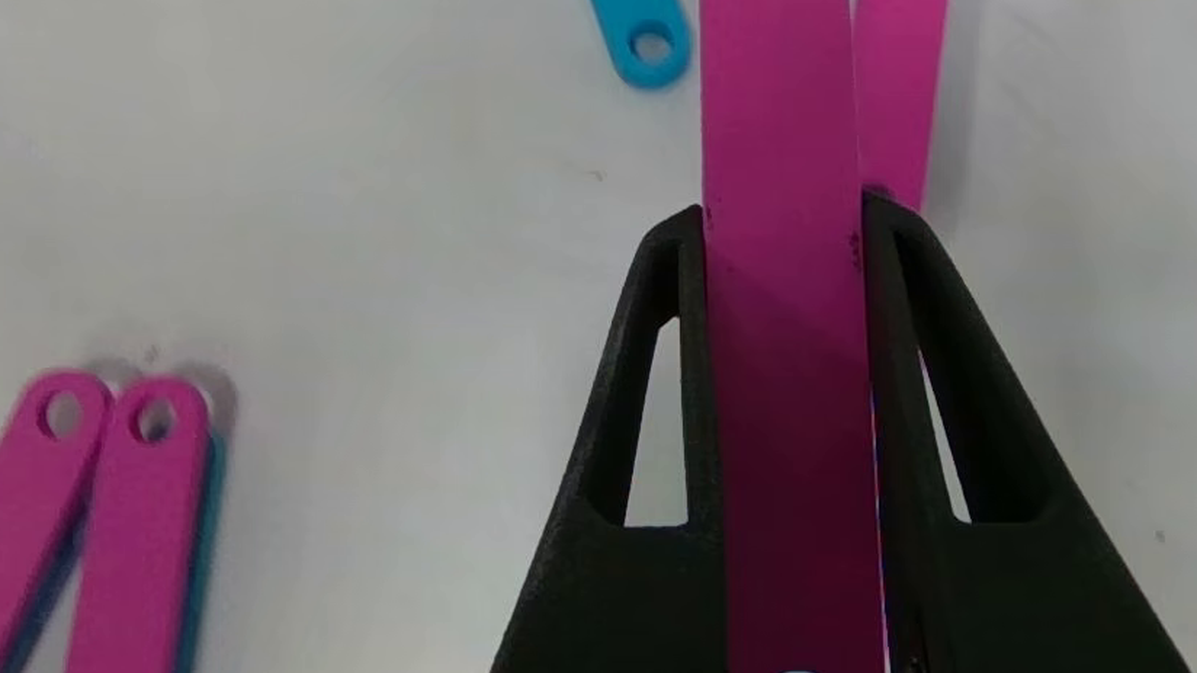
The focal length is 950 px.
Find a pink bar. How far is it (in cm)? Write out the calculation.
Location: (779, 29)
Edges: (705, 239), (858, 230)
Apparent size = sqrt((858 - 705)^2 + (239 - 230)^2) = 153 px
Physical size ≈ 1.9 cm
Depth = focal length * physical size / apparent size = 950 * 1.9 / 153 = 11.8 cm
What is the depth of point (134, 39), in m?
0.220
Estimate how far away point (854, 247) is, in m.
0.121
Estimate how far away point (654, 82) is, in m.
0.210
